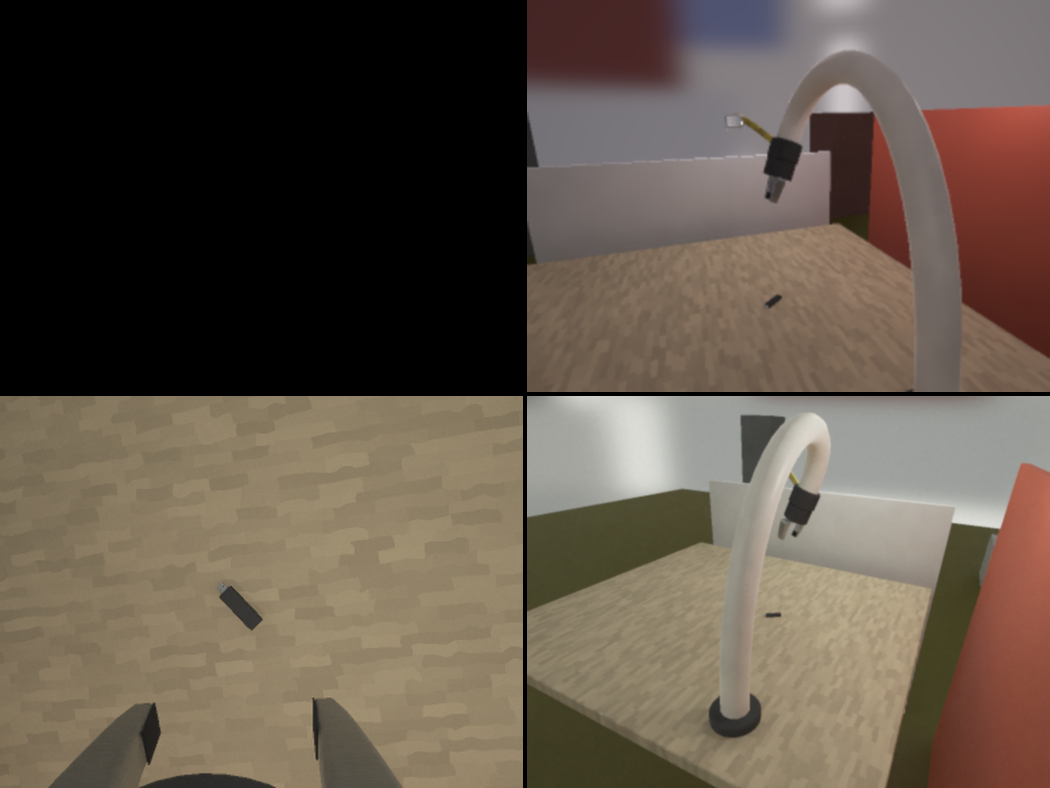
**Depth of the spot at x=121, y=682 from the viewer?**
approximately 15.8 inches

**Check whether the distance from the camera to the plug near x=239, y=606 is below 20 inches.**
yes

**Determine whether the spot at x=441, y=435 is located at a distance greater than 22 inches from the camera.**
no

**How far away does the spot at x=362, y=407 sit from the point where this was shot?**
approximately 12.9 inches

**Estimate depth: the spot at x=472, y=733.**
approximately 13.5 inches

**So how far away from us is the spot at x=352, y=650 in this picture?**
approximately 14.0 inches

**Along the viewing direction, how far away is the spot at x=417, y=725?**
approximately 13.9 inches

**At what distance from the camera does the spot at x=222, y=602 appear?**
approximately 14.6 inches

